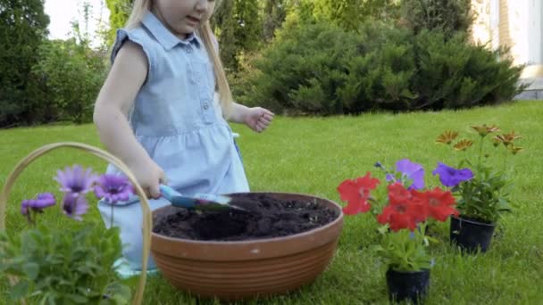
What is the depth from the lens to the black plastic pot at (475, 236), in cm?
188.8
